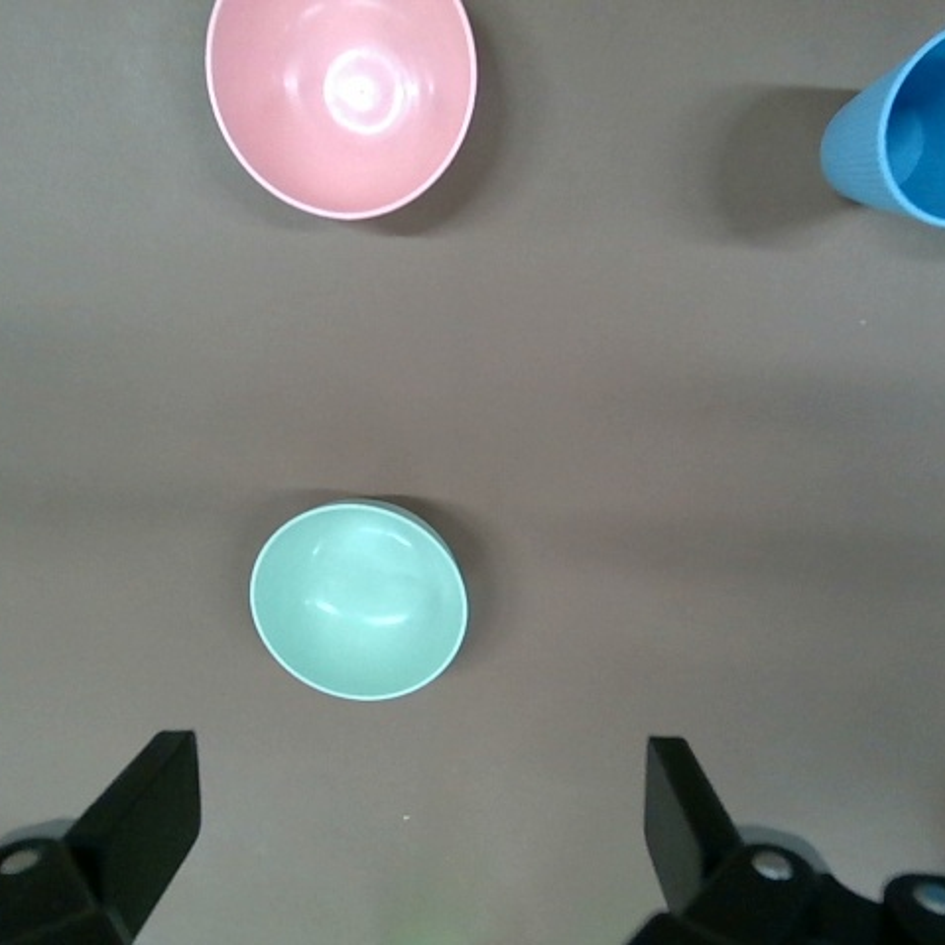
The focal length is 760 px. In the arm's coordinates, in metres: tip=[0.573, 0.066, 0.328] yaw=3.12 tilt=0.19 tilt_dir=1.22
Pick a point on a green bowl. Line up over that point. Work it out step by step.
Green bowl: pixel (359, 589)
Where the gripper would land: (489, 415)
Offset right in the picture ≈ -0.089 m
Offset up in the picture ≈ -0.120 m
Picture right, in the arm's axes = (cos(yaw), sin(yaw)) = (cos(3.12), sin(3.12)) = (-1.000, 0.022)
Picture up, in the arm's axes = (-sin(yaw), cos(yaw)) = (-0.022, -1.000)
Move = offset right × picture right + offset up × picture up = -0.089 × (-1.000, 0.022) + (-0.120) × (-0.022, -1.000) = (0.092, 0.118) m
New position = tip + move = (0.573, 0.066) + (0.092, 0.118) = (0.665, 0.184) m
Distance to move = √(0.092² + 0.118²) = 0.150 m
Lined up already (within 0.02 m)? 0.150 ≥ 0.02, so no
